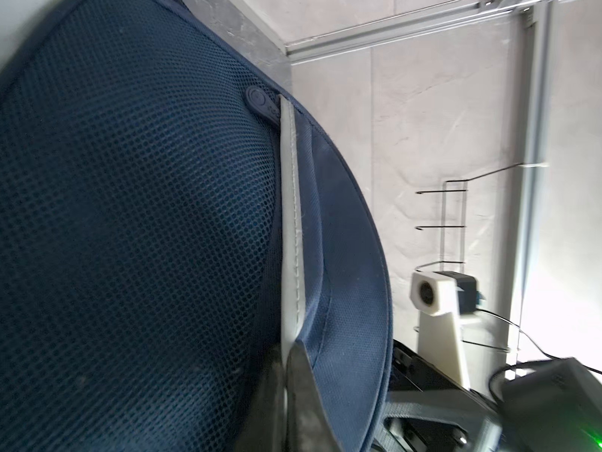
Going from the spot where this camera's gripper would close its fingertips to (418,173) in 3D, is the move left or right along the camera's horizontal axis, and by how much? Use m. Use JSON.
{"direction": "right", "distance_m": 0.280}

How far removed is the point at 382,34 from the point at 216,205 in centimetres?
62.8

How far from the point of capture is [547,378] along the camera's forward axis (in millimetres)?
208

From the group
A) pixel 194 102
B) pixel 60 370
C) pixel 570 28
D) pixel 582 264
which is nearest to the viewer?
pixel 60 370

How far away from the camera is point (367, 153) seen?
633mm

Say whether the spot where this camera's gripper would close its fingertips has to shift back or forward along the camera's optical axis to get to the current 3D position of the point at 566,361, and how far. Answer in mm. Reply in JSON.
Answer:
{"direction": "forward", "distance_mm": 110}

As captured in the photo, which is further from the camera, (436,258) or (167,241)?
(436,258)

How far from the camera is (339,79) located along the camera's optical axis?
61.5cm

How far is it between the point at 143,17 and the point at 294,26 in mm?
535

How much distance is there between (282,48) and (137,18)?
56.4cm

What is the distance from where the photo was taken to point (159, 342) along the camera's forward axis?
75 mm

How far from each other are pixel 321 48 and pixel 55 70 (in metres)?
0.627

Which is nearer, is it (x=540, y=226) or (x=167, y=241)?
(x=167, y=241)

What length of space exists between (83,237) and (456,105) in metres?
0.676

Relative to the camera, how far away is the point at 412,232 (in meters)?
0.638

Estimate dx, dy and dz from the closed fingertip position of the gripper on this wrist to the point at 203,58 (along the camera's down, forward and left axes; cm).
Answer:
(-11.5, 0.9, 3.6)

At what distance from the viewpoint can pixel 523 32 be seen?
49.9 centimetres

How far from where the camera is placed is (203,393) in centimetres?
7.9

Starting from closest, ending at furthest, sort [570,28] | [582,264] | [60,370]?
[60,370] → [570,28] → [582,264]

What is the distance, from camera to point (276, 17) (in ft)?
1.572

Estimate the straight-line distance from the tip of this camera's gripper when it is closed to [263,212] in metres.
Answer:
0.054

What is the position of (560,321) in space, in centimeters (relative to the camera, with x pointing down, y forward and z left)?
(18.6, 57.0, -53.9)

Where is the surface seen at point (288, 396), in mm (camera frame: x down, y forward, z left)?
(46, 75, 4)

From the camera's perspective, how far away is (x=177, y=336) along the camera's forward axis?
0.078 metres

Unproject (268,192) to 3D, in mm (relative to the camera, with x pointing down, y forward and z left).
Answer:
(-14, 107, 14)

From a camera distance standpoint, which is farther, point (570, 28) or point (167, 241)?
point (570, 28)

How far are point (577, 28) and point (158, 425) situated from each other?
770mm
